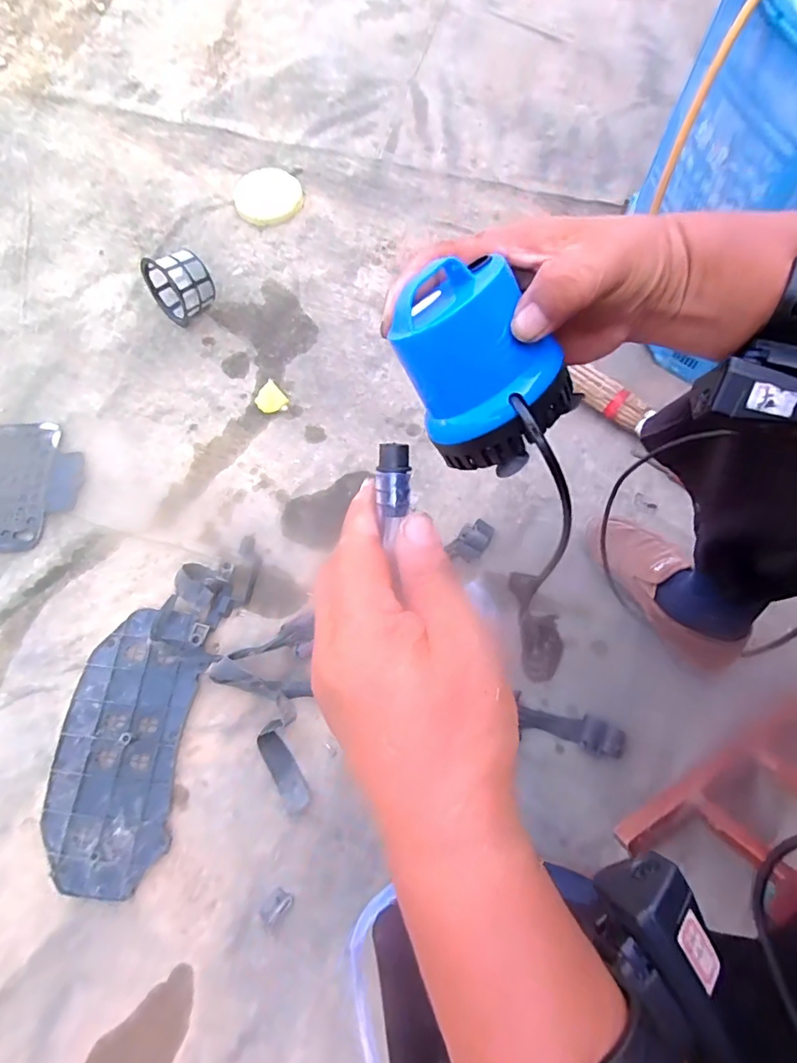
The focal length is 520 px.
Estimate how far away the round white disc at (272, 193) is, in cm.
104.3
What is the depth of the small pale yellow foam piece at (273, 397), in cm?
87.6
